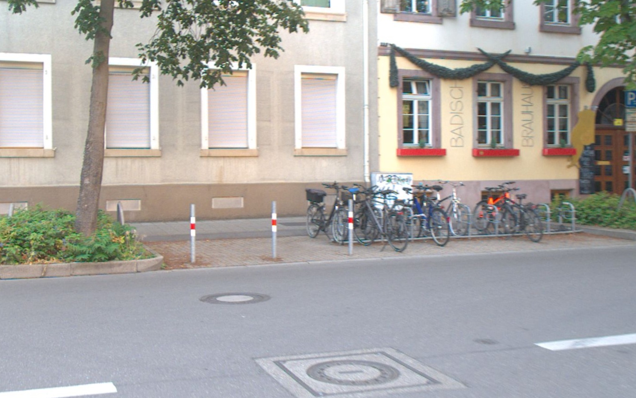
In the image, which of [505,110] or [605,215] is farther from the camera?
[505,110]

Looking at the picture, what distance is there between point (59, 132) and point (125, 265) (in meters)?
6.99

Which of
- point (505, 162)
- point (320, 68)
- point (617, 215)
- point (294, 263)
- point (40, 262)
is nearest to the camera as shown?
point (40, 262)

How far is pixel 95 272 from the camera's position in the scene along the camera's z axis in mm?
11400

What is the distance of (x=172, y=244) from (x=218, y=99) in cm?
521

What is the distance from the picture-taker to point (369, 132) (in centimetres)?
2043

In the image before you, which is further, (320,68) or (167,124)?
(320,68)

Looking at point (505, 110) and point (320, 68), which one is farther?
point (505, 110)

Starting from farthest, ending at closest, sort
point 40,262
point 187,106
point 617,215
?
point 187,106, point 617,215, point 40,262

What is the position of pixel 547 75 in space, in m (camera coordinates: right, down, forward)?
(6.81, -3.51, 22.48)

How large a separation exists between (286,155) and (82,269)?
8.94 meters

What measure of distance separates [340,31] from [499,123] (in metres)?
5.99

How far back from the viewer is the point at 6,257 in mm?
11156

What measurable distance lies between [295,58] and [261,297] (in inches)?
459

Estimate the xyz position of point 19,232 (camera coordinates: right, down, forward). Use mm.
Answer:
(-4613, 506, 11473)

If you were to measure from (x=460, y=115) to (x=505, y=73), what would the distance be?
1.94m

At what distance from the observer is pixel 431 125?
2143 centimetres

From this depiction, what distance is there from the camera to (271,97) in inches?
763

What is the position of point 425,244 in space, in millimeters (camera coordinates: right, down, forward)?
(2077, 845, 14787)

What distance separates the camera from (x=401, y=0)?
68.8ft

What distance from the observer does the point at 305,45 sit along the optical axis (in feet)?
64.6

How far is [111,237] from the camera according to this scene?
38.1ft

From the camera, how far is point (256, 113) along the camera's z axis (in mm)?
19266
